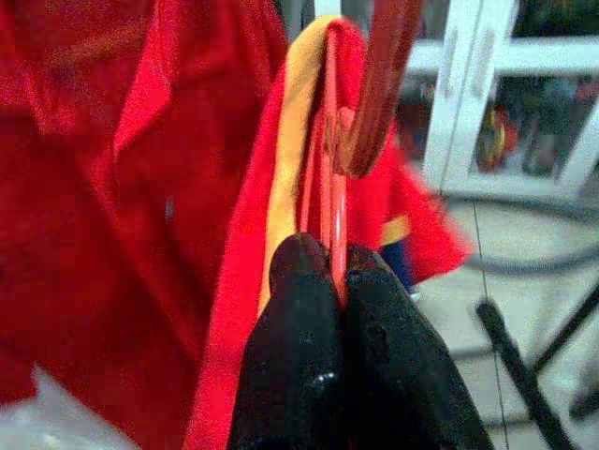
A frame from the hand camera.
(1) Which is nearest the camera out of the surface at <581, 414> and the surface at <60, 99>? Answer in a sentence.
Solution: That would be the surface at <60, 99>.
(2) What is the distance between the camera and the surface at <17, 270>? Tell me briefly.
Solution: 275 mm.
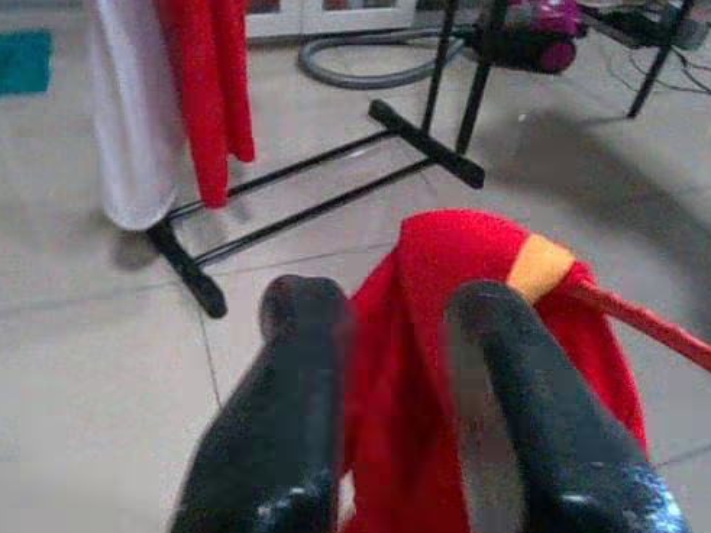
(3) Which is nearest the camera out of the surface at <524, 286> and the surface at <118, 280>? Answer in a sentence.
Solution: That would be the surface at <524, 286>.
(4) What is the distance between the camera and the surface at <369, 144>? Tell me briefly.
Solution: 1305 mm.
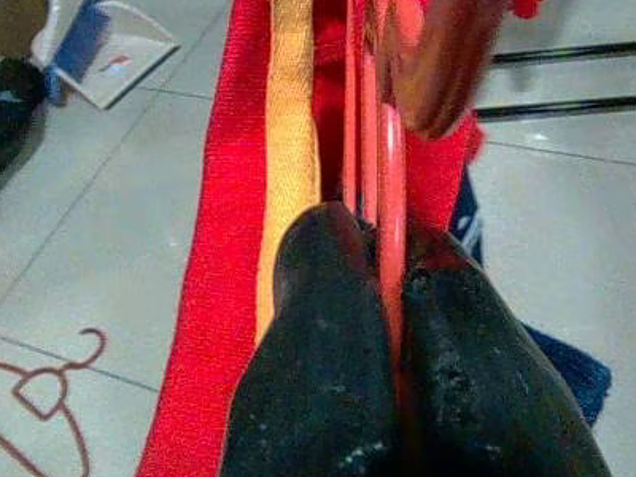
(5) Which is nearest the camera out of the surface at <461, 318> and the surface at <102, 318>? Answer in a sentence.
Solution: That would be the surface at <461, 318>.
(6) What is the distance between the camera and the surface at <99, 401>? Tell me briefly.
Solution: 878 mm.
